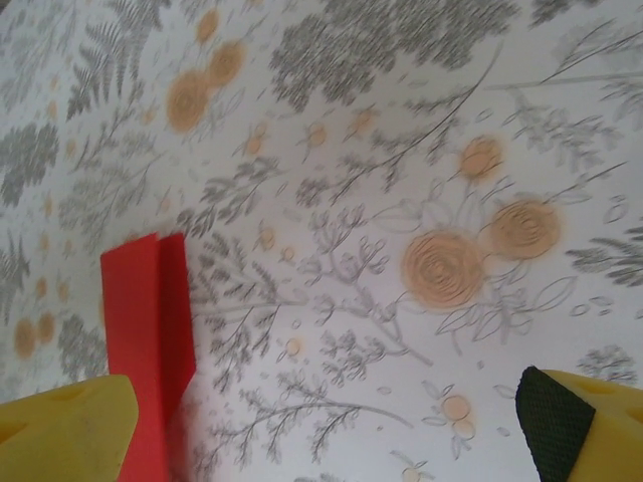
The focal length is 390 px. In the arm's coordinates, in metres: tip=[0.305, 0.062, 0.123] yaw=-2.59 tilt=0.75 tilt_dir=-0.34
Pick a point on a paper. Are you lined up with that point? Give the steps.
Paper: pixel (151, 340)
Where the gripper would land if it went straight down: (443, 336)
Offset right in the image ≈ -0.191 m
Offset up in the image ≈ -0.011 m
Image right, in the arm's axes = (cos(yaw), sin(yaw)) = (cos(-2.59), sin(-2.59)) = (-0.852, -0.524)
Image up, in the arm's axes = (-sin(yaw), cos(yaw)) = (0.524, -0.852)
Move = offset right × image right + offset up × image up = -0.191 × (-0.852, -0.524) + (-0.011) × (0.524, -0.852) = (0.157, 0.109) m
Target = tip + move = (0.305, 0.062) + (0.157, 0.109) = (0.462, 0.171) m
Length of the move = √(0.157² + 0.109²) = 0.191 m
Lined up (within 0.02 m)? 0.191 ≥ 0.02, so no
